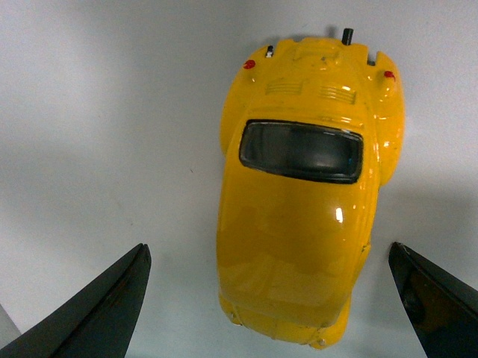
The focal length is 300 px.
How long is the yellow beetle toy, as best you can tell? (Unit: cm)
9.0 centimetres.
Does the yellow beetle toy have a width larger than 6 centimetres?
no
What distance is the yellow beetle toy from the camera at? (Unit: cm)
About 6.4 centimetres from the camera.
